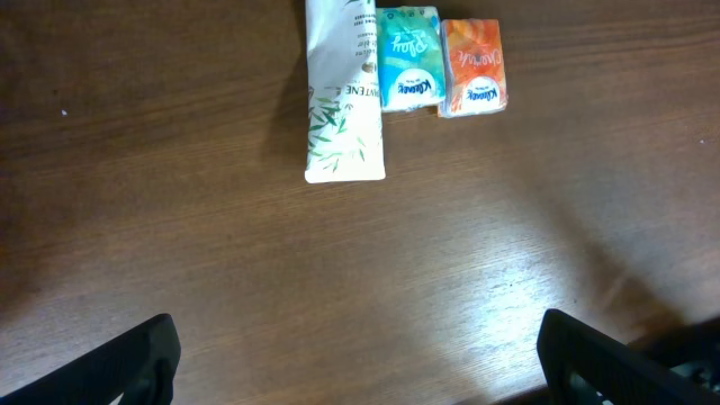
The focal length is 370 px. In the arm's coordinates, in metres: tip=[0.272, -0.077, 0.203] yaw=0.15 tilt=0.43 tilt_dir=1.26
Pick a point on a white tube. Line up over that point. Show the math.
White tube: pixel (343, 108)
Where the gripper would land: (308, 223)
Gap right in the image: about 0.022 m
Gap up in the image: about 0.089 m
Image right, in the arm's axes = (cos(yaw), sin(yaw)) = (cos(0.15), sin(0.15)) = (0.989, 0.149)
Image up, in the arm's axes = (-sin(yaw), cos(yaw)) = (-0.149, 0.989)
Move = gap right * image right + gap up * image up = 0.022 * (0.989, 0.149) + 0.089 * (-0.149, 0.989) = (0.008, 0.091) m
Goal = tip + move = (0.272, -0.077) + (0.008, 0.091) = (0.280, 0.014) m
Length of the move = sqrt(0.008^2 + 0.091^2) = 0.091 m
Lined up to begin with (within 0.02 m)? 0.091 >= 0.02, so no
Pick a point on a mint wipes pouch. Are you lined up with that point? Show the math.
Mint wipes pouch: pixel (411, 69)
Where the gripper would land: (308, 223)
Gap right in the image: about 0.076 m
Gap up in the image: about 0.123 m
Image right, in the arm's axes = (cos(yaw), sin(yaw)) = (cos(0.15), sin(0.15)) = (0.989, 0.149)
Image up, in the arm's axes = (-sin(yaw), cos(yaw)) = (-0.149, 0.989)
Move = gap right * image right + gap up * image up = 0.076 * (0.989, 0.149) + 0.123 * (-0.149, 0.989) = (0.057, 0.133) m
Goal = tip + move = (0.272, -0.077) + (0.057, 0.133) = (0.329, 0.056) m
Length of the move = sqrt(0.057^2 + 0.133^2) = 0.145 m
Lined up (within 0.02 m)? 0.145 >= 0.02, so no
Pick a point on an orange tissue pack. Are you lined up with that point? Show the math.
Orange tissue pack: pixel (476, 91)
Where the gripper would land: (308, 223)
Gap right in the image: about 0.131 m
Gap up in the image: about 0.110 m
Image right, in the arm's axes = (cos(yaw), sin(yaw)) = (cos(0.15), sin(0.15)) = (0.989, 0.149)
Image up, in the arm's axes = (-sin(yaw), cos(yaw)) = (-0.149, 0.989)
Move = gap right * image right + gap up * image up = 0.131 * (0.989, 0.149) + 0.110 * (-0.149, 0.989) = (0.113, 0.128) m
Goal = tip + move = (0.272, -0.077) + (0.113, 0.128) = (0.385, 0.051) m
Length of the move = sqrt(0.113^2 + 0.128^2) = 0.171 m
Lined up (within 0.02 m)? 0.171 >= 0.02, so no
